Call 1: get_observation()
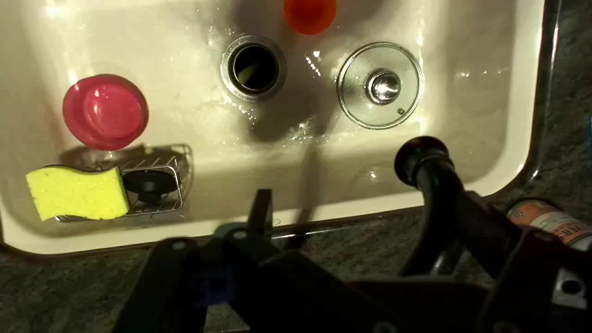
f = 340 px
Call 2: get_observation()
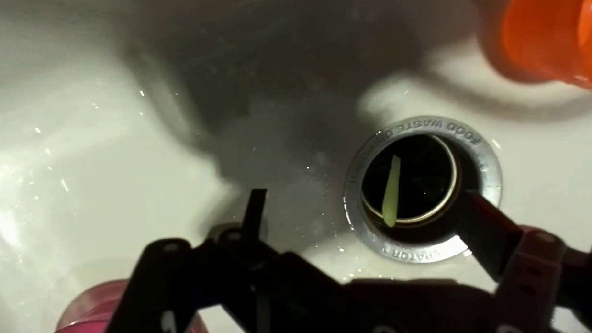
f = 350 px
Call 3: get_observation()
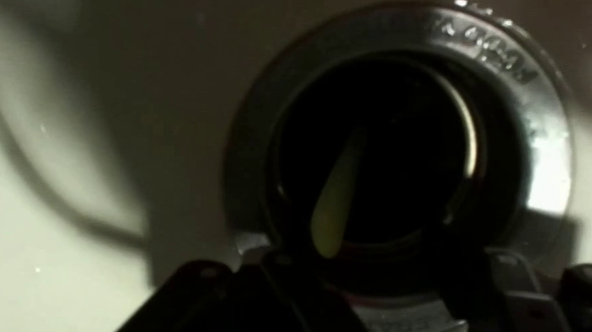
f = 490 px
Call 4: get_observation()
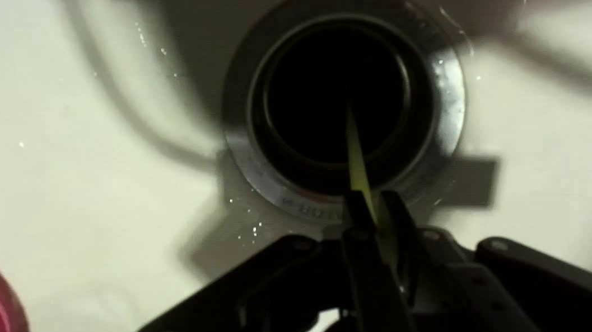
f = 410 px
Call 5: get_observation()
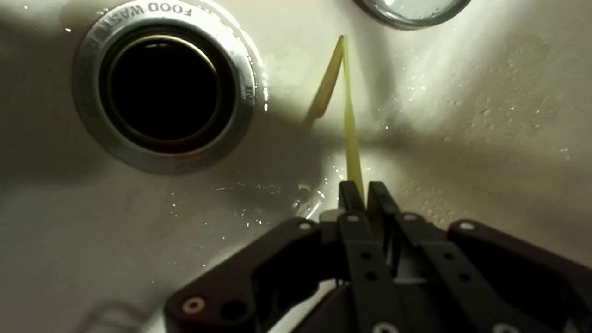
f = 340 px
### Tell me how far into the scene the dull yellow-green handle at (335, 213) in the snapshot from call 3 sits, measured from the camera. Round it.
17 centimeters

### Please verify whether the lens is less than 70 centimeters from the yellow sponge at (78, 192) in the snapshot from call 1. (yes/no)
yes

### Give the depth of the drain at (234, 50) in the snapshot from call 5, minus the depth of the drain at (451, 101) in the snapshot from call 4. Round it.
5 centimeters

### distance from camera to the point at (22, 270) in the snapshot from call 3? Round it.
16 centimeters

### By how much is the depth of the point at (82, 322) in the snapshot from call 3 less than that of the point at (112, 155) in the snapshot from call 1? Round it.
44 centimeters

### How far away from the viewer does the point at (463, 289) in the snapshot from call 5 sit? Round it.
8 centimeters

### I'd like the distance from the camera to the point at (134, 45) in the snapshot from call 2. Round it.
23 centimeters

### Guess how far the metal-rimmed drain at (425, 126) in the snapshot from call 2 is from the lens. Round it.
24 centimeters

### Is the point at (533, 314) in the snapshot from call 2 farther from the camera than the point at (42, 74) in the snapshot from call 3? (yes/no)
no

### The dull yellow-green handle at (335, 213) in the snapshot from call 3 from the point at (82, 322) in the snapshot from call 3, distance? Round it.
10 centimeters

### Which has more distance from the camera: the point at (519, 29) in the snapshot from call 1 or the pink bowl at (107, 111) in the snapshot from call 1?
the pink bowl at (107, 111) in the snapshot from call 1

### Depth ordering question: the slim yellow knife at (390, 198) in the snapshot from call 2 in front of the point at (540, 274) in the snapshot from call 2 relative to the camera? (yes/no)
no

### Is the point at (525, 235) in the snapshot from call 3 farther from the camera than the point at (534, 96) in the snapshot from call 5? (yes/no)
no

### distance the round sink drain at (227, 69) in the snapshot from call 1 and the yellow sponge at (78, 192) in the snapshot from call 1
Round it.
30 centimeters

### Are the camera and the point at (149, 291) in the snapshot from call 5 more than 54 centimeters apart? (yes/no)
no

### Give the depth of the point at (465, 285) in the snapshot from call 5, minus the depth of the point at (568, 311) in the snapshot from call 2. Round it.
-19 centimeters

